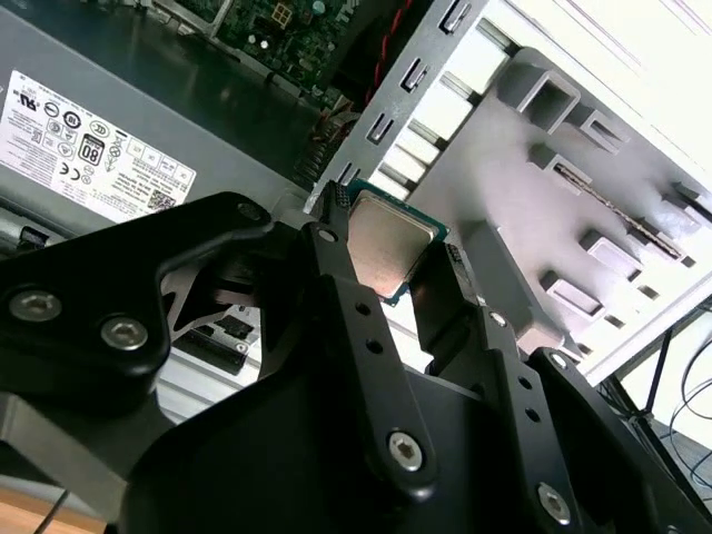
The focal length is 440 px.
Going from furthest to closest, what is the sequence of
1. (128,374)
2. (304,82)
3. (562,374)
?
(304,82) → (562,374) → (128,374)

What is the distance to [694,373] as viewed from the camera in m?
1.371

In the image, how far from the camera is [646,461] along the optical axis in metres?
0.090

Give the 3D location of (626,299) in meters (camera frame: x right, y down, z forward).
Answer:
(0.250, 0.033, 0.402)

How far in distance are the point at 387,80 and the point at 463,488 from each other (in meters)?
0.132

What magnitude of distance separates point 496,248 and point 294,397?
279 millimetres

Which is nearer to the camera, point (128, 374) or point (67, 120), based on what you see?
point (128, 374)

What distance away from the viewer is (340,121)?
0.850ft

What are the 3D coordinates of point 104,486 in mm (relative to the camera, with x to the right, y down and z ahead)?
(-34, 30, 59)

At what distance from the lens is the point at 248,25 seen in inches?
11.24

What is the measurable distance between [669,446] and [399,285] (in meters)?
2.053

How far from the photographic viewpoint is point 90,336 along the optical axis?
0.205ft

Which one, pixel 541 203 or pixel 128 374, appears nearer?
pixel 128 374

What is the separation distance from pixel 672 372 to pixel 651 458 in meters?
1.611

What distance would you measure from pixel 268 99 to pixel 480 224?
0.192 m

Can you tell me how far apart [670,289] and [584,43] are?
237mm

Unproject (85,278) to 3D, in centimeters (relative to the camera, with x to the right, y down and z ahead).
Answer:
(-4.4, 0.2, 7.1)

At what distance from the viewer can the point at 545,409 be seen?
8.9 cm

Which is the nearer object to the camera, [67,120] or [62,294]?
[62,294]

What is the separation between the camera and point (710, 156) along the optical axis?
0.335m

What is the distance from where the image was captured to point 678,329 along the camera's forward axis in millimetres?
1281

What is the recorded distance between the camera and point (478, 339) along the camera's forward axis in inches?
4.37

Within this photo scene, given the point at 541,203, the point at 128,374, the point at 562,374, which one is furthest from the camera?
the point at 541,203
